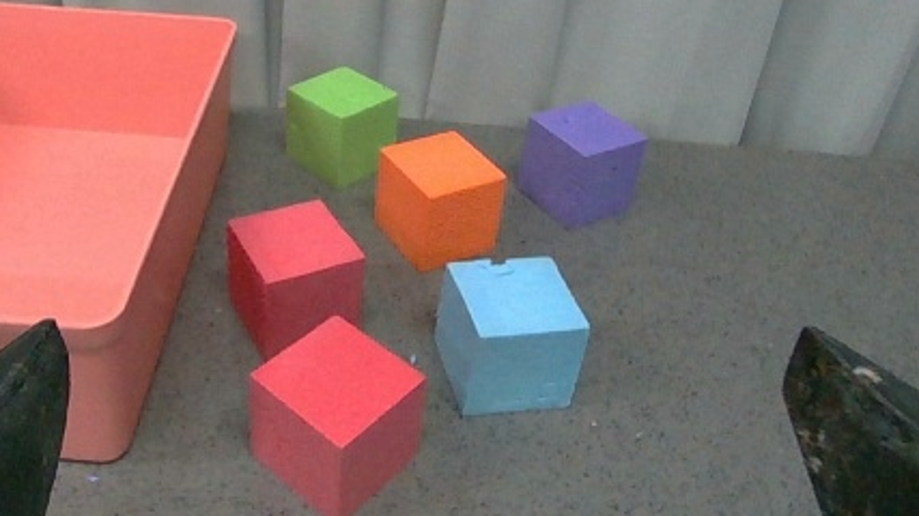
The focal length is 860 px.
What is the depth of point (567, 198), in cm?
60.7
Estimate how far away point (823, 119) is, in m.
0.71
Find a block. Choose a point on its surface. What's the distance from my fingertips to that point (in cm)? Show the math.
Where the fingertips would meet: at (428, 353), depth: about 10.2 cm
Block: at (334, 400), depth: about 38.9 cm
Ahead = object depth - fingertip depth = 38.9 - 10.2 = 28.7 cm
Right of the fingertips: about -1.3 cm
Down from the fingertips: about 7.4 cm
Distance = sqrt(ahead^2 + right^2 + down^2) = sqrt(28.7^2 + (-1.3)^2 + 7.4^2) = 29.7 cm
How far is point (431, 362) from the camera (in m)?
0.49
